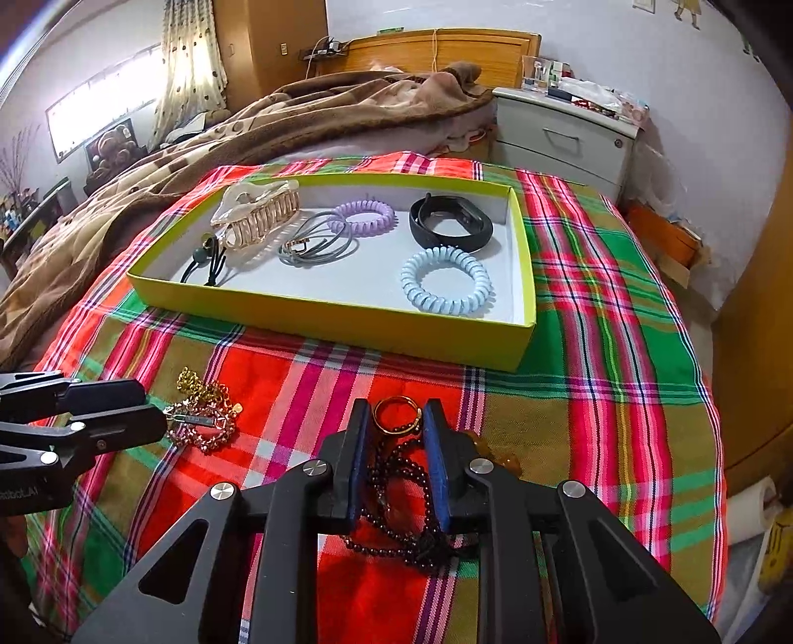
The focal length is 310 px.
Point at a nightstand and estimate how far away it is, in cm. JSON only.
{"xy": [543, 135], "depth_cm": 60.8}
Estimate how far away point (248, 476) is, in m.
0.112
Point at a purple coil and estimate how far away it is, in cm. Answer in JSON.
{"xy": [372, 227], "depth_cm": 21.7}
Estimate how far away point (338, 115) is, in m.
0.530
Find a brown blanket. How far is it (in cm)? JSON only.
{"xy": [331, 101], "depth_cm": 82.2}
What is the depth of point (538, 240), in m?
0.215
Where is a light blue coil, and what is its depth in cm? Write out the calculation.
Location: (436, 255)
Endpoints: (401, 275), (491, 285)
Span in pixels = √((491 - 401)² + (285 - 275)²) = 91 px
True span ≈ 5.3 cm
Depth = focal length × true span / span in pixels = 310 × 5.3 / 91 = 18.1 cm
